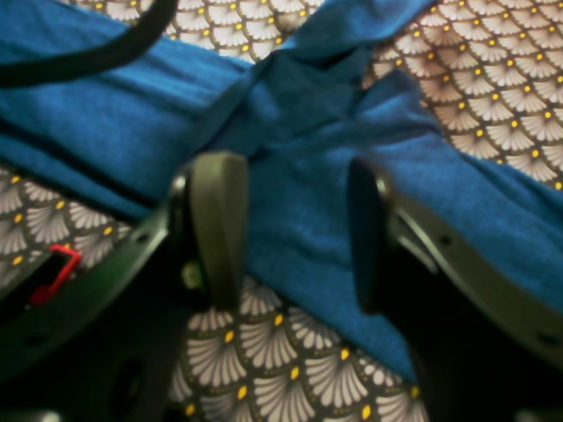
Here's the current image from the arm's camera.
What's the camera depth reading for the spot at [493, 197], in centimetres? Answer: 20.5 cm
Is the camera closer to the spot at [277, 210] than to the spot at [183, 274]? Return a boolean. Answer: false
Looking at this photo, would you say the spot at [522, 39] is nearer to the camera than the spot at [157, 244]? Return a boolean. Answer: false
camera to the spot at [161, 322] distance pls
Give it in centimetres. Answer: 8.2 cm
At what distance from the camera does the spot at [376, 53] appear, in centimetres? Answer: 29.5 cm
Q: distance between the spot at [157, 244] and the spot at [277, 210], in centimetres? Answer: 14.4 cm
